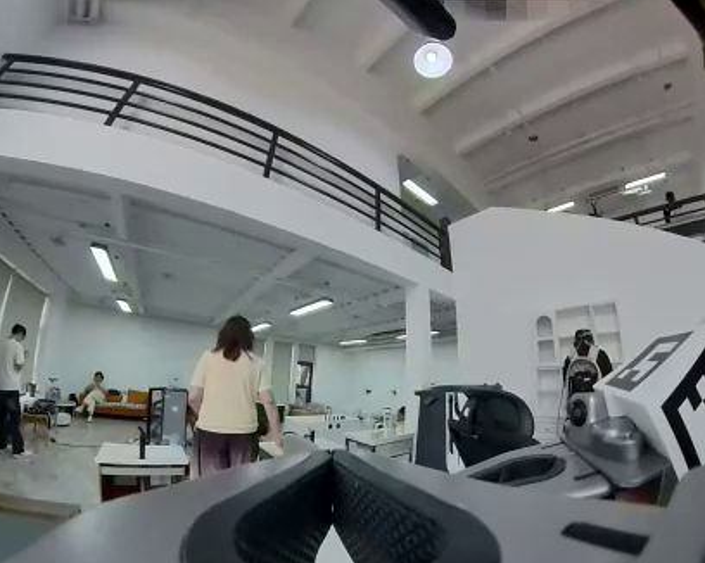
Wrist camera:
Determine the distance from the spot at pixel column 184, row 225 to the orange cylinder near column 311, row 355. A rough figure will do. No orange cylinder in view, so I can't say.
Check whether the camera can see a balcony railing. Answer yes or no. Yes.
